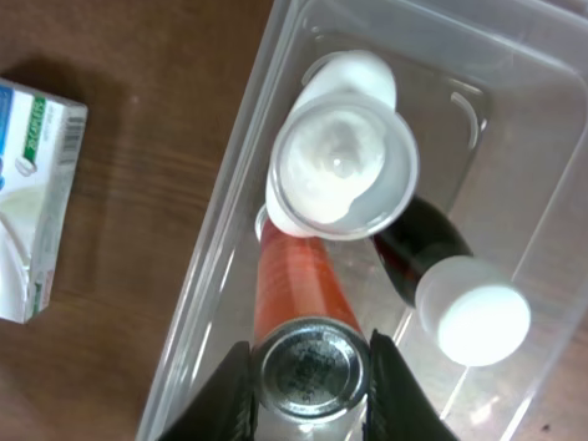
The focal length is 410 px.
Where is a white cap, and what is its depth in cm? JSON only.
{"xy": [472, 308], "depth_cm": 11.8}
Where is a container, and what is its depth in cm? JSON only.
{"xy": [566, 71], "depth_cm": 21.6}
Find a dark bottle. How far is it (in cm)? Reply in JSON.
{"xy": [420, 241], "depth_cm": 14.5}
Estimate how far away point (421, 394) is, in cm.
6.7
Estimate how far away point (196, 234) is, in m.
0.235
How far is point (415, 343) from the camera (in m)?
0.253
